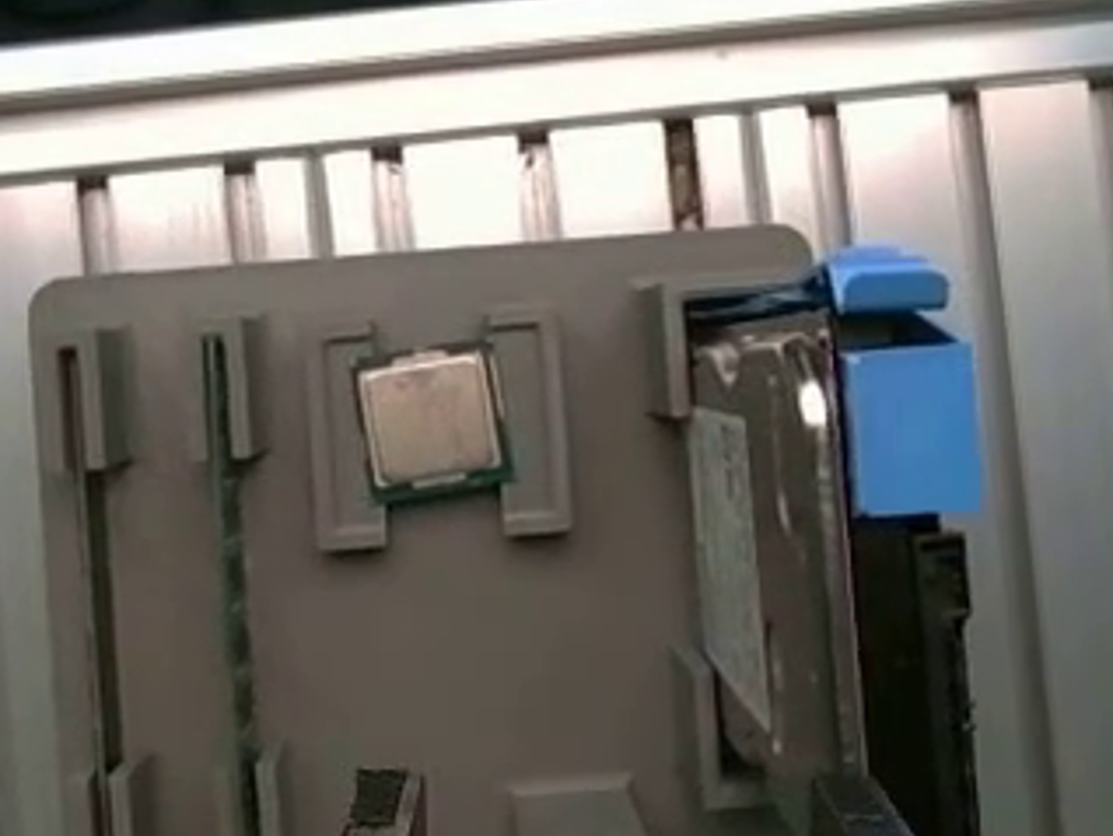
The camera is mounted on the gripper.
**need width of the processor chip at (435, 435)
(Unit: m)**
0.034m

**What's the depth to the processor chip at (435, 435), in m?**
0.353m

